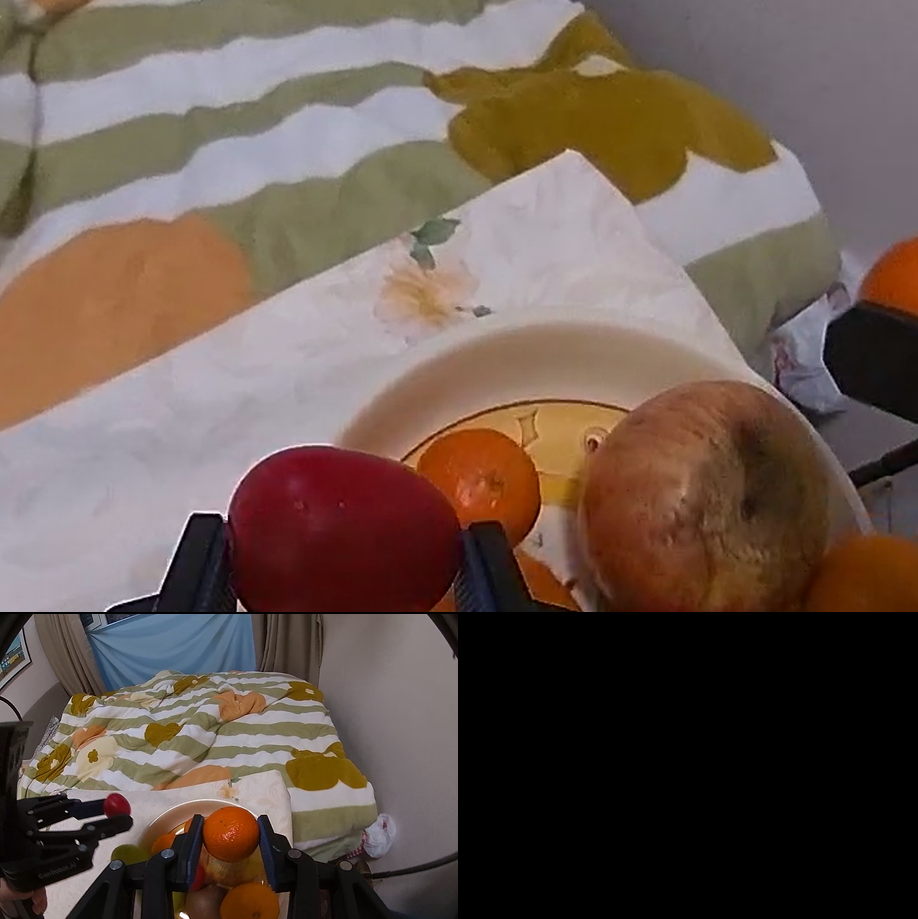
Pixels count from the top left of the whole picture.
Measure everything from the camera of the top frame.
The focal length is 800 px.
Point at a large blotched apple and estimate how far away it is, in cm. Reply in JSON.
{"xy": [711, 502], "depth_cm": 17.4}
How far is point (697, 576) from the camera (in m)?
0.172
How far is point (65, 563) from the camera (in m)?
0.206
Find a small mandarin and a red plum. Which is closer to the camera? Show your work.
Small mandarin: pixel (483, 477), depth ≈ 20.1 cm
Red plum: pixel (339, 562), depth ≈ 10.3 cm
Depths: 10.3 < 20.1
Closer: red plum
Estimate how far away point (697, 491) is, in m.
0.175
